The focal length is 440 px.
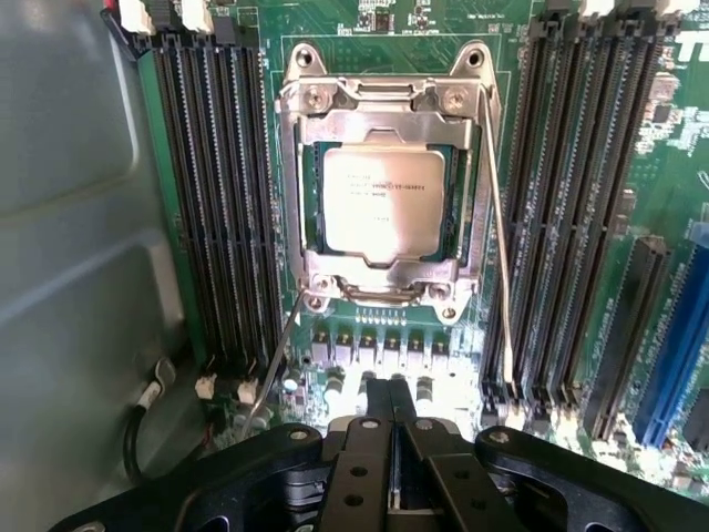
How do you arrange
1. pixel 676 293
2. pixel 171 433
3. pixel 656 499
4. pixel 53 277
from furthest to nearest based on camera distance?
pixel 171 433 → pixel 676 293 → pixel 53 277 → pixel 656 499

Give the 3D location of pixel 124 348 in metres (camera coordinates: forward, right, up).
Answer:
(0.171, -0.091, -0.031)

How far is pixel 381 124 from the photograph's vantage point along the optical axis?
0.147 metres

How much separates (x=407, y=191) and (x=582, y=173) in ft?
0.195

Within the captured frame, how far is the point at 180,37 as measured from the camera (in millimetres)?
139

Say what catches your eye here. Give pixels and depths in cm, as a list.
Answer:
- grey case wall (67, 277): 13.9 cm
- cpu (382, 198): 15.7 cm
- metal retention bracket (382, 105): 14.6 cm

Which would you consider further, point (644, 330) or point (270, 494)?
point (644, 330)

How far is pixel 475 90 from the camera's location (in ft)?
0.461

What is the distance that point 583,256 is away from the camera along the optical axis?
0.160 metres

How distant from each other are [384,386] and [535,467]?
0.059 metres

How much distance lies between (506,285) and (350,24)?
10.8 centimetres

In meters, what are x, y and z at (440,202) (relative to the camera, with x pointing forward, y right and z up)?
(0.155, 0.031, 0.025)

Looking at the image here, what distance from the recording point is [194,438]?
0.221 meters

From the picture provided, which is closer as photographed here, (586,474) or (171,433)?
(586,474)

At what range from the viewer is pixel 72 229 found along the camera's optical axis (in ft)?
0.455

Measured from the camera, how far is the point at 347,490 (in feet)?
0.259

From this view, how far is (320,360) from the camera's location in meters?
0.196

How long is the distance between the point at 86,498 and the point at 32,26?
0.506 ft
